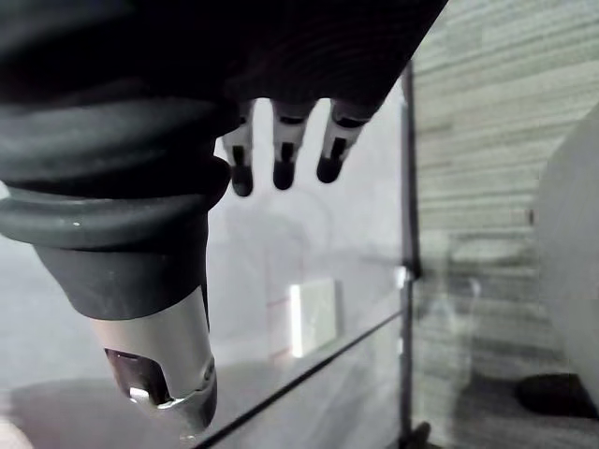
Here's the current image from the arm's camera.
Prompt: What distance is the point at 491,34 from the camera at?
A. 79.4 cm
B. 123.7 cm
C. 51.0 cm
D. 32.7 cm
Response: C. 51.0 cm

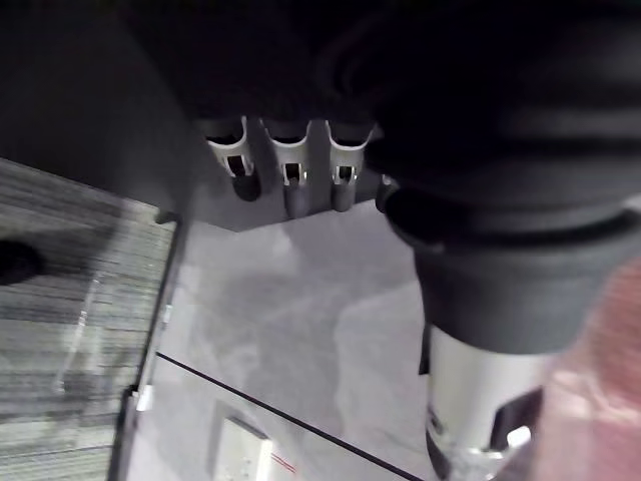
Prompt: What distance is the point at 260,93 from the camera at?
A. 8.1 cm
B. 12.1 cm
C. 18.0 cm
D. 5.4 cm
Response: A. 8.1 cm

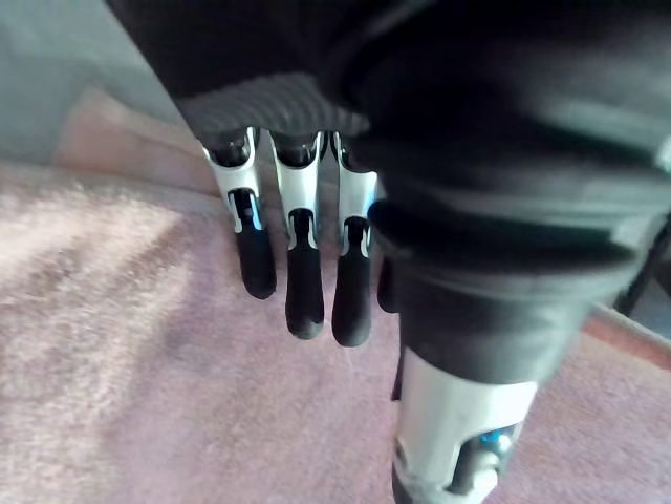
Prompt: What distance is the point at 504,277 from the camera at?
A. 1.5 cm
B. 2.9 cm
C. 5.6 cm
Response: C. 5.6 cm

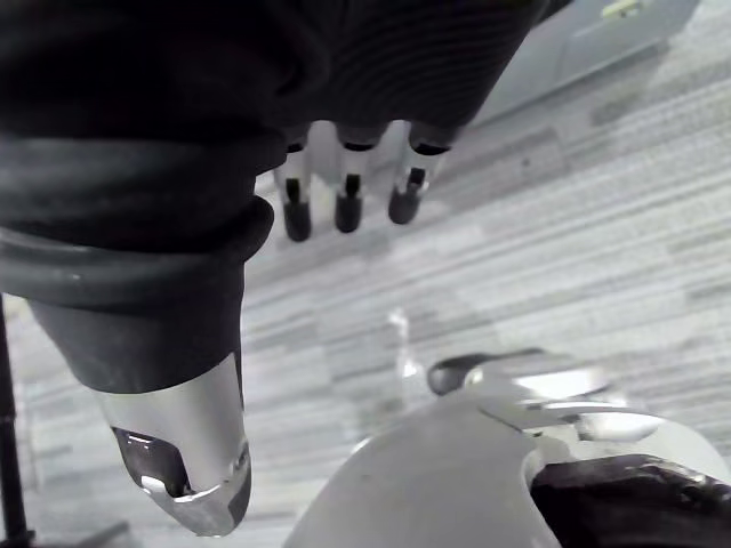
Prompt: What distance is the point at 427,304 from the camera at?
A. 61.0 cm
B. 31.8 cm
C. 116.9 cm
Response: A. 61.0 cm

